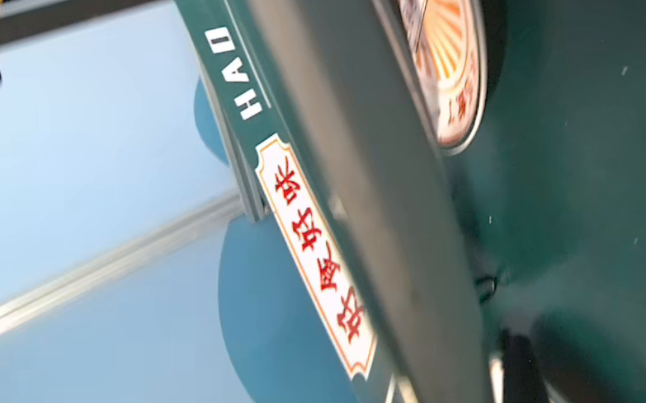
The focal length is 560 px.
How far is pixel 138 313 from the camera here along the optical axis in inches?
43.06

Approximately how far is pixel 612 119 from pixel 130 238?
3.324ft

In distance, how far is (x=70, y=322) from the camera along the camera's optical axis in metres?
1.10

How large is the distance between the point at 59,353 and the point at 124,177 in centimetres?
28.5

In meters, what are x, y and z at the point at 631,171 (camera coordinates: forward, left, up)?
(0.189, -0.113, 0.008)

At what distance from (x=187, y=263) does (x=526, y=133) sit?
3.071ft

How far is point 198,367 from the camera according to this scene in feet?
3.45

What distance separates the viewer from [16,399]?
1.06 meters

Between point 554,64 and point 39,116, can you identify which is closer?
point 554,64

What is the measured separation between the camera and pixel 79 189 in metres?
0.95

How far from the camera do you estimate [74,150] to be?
0.88 m

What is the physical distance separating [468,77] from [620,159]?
88 mm

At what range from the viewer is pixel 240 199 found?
3.723ft

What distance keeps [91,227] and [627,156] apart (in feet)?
3.16

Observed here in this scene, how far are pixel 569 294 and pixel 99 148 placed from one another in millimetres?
767

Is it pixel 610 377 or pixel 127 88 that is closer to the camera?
pixel 610 377

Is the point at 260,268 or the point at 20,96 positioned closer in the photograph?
the point at 20,96

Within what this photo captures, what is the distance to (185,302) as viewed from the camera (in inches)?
43.13

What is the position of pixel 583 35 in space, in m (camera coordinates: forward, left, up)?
(0.180, -0.093, 0.054)

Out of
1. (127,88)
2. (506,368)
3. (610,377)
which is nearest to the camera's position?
(506,368)

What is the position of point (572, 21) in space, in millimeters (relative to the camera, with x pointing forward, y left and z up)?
(182, -90, 60)

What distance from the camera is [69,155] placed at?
88.5cm

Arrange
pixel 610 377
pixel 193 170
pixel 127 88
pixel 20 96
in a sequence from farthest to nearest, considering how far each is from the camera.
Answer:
pixel 193 170
pixel 127 88
pixel 20 96
pixel 610 377
